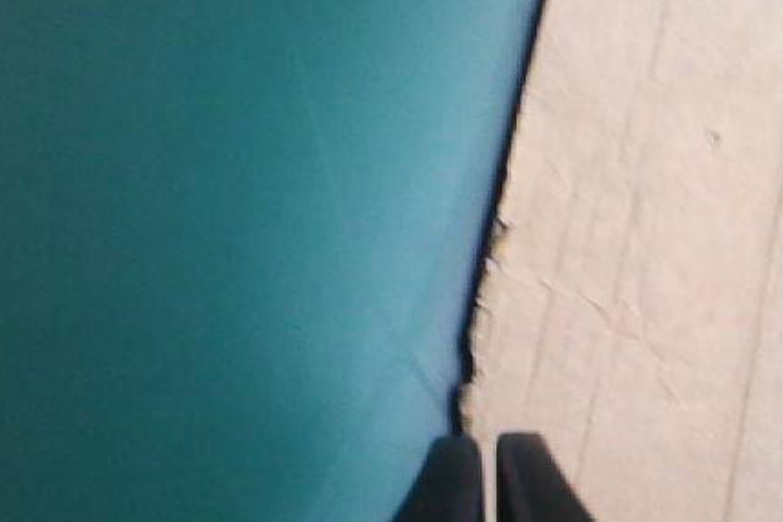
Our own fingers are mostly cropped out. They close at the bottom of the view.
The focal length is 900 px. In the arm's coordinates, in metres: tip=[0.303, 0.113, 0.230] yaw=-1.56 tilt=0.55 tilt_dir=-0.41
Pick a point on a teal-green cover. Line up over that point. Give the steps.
Teal-green cover: pixel (208, 99)
Spot straight below the gripper: (355, 436)
Gap right in the picture ≈ -0.046 m
Gap up in the picture ≈ 0.109 m
Picture right, in the arm's axes = (cos(yaw), sin(yaw)) = (cos(-1.56), sin(-1.56)) = (0.011, -1.000)
Picture up, in the arm's axes = (-sin(yaw), cos(yaw)) = (1.000, 0.011)
Move = gap right × picture right + gap up × picture up = -0.046 × (0.011, -1.000) + 0.109 × (1.000, 0.011) = (0.108, 0.047) m
New position = tip + move = (0.303, 0.113) + (0.108, 0.047) = (0.411, 0.160) m
Distance to move = √(0.108² + 0.047²) = 0.118 m
Lined up before the move (within 0.02 m)? 0.118 ≥ 0.02, so no
